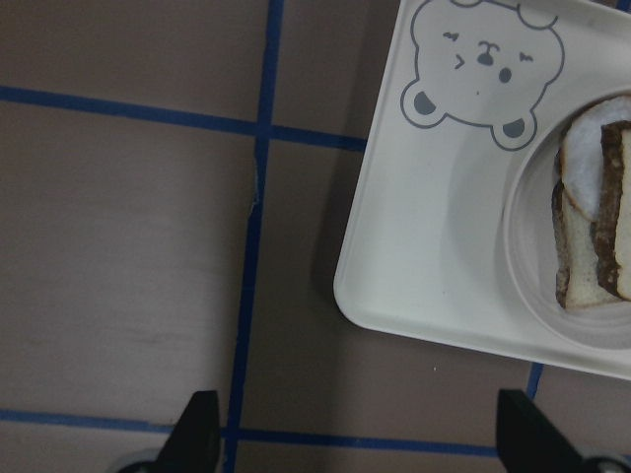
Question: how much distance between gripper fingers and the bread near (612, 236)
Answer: roughly 0.246 m

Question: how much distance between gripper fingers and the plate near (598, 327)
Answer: roughly 0.307 m

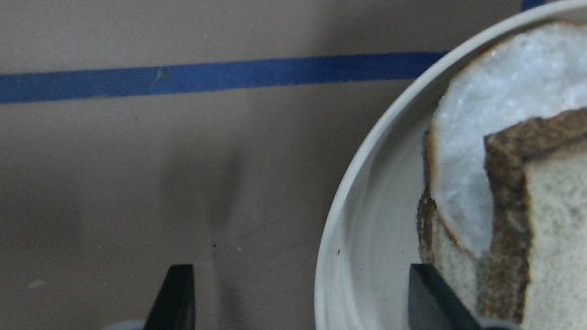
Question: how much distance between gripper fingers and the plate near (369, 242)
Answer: roughly 0.037 m

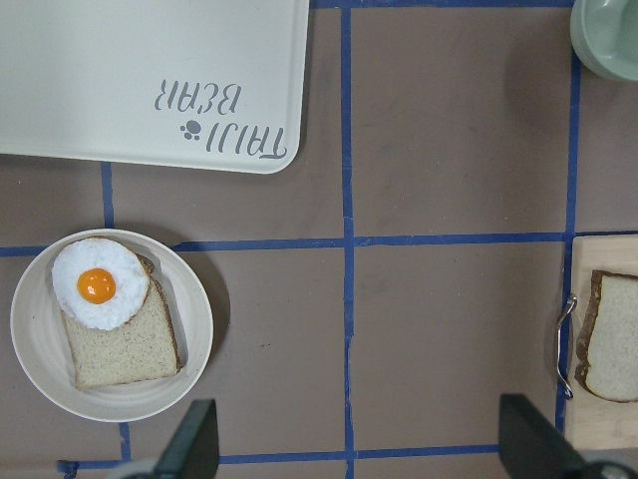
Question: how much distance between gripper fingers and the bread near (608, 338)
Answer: roughly 0.435 m

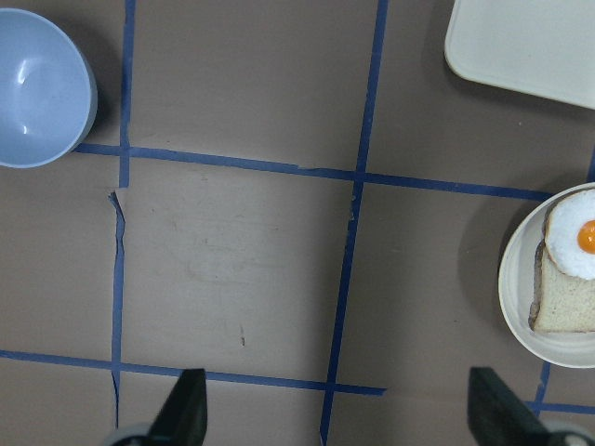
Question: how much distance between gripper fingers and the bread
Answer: roughly 0.396 m

